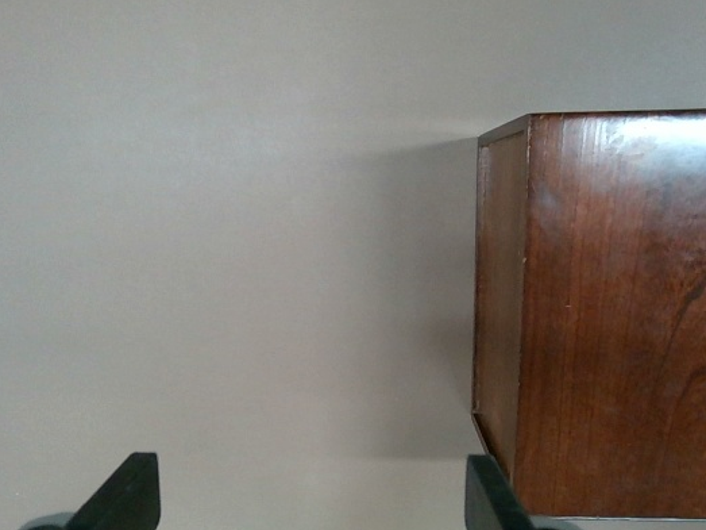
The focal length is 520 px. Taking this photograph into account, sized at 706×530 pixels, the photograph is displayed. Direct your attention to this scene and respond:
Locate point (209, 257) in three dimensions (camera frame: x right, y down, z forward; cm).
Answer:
(-17.9, -0.9, 65.3)

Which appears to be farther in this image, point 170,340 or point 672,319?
point 170,340

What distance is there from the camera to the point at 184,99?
62.6 cm

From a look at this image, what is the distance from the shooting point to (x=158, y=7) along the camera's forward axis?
2.010 feet

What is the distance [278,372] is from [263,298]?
9.9 centimetres

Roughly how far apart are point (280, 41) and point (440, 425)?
1.667 feet

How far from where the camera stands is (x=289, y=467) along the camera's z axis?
2.262 ft

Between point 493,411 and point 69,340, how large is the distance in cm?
54.1

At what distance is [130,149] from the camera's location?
2.093ft

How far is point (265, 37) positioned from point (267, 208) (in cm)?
19.7

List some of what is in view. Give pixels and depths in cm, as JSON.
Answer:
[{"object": "box", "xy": [637, 319], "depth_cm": 42.4}]

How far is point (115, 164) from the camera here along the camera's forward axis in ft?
2.11

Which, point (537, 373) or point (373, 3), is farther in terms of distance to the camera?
point (373, 3)

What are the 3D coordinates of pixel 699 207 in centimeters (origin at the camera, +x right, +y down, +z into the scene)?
(26.9, -4.4, 40.9)

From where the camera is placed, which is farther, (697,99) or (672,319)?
(697,99)

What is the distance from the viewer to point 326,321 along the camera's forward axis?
65.7 centimetres

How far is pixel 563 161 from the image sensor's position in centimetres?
40.9

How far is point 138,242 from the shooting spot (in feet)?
2.15
